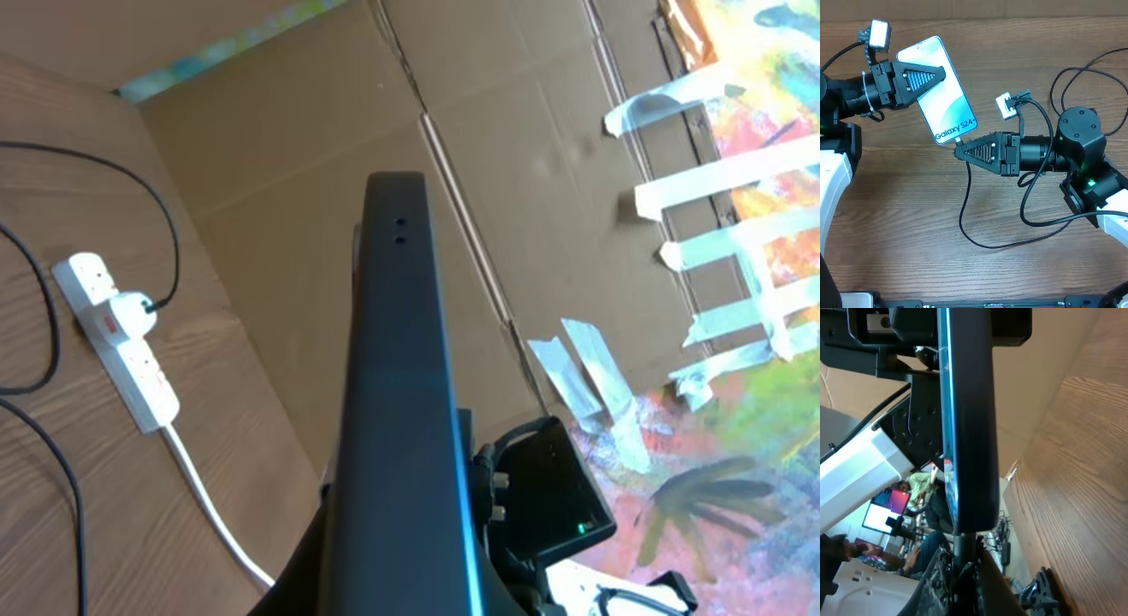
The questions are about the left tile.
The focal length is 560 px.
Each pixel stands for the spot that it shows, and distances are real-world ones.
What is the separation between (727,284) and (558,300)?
0.970 feet

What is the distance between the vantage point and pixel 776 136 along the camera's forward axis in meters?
0.925

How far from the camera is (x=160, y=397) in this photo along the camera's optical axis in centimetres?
62.0

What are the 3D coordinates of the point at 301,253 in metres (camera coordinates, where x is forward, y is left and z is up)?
(0.984, 0.193, 0.095)

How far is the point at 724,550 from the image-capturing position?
106.9 cm

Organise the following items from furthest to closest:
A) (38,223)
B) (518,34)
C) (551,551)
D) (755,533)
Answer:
(755,533) → (518,34) → (38,223) → (551,551)

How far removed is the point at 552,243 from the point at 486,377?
264 millimetres

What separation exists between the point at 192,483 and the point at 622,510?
2.624ft

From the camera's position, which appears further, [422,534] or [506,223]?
[506,223]

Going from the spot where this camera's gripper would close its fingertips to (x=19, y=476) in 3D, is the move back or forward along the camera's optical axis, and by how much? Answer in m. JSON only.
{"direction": "forward", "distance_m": 0.344}

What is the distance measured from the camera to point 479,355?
100.5 centimetres

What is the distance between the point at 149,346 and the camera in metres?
0.688

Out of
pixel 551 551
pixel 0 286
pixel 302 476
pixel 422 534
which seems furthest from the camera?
pixel 302 476

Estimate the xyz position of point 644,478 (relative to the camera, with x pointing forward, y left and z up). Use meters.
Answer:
(1.045, -0.441, -0.320)

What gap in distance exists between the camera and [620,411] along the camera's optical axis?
1021 millimetres

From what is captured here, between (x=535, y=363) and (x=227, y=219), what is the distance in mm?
607

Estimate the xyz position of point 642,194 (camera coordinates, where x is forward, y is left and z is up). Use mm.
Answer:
(944, -395, 193)

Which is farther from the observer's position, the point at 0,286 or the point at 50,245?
the point at 50,245

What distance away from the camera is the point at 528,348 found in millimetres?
1000

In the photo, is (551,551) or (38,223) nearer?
(551,551)

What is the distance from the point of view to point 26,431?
462mm

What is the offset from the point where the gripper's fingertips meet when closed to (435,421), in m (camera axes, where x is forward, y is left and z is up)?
(-0.022, -0.006, 0.019)

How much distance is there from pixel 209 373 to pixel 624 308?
2.300ft

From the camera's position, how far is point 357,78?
0.920 meters

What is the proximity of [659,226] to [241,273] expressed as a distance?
73.7 centimetres

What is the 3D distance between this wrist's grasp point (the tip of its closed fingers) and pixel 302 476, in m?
0.947

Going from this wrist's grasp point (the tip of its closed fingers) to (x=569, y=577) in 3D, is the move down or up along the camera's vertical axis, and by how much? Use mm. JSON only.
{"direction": "down", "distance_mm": 146}
